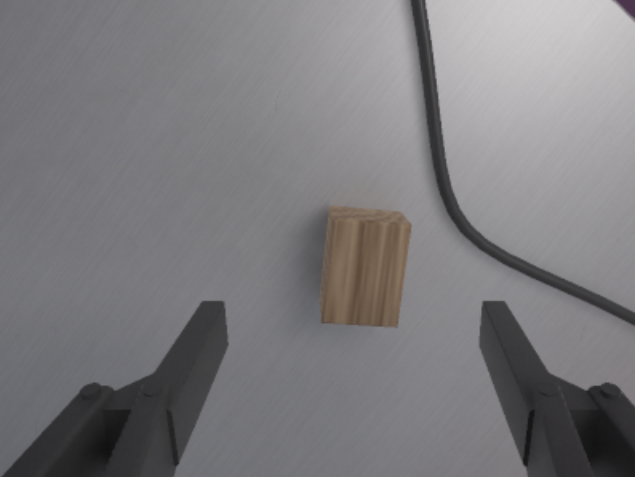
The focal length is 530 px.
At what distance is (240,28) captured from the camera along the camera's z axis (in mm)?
209

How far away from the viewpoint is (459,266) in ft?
0.78

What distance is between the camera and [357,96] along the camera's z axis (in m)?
0.22

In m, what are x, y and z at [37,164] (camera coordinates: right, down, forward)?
(-0.112, -0.031, 0.222)

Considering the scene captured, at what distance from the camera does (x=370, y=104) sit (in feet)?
0.72

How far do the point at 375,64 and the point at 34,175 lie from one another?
0.14 m

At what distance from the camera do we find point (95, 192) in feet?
0.74

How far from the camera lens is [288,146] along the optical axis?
22.2 cm

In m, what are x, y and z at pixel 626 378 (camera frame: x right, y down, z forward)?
(0.154, 0.070, 0.258)

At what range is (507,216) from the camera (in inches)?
9.19

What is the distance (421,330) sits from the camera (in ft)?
0.81
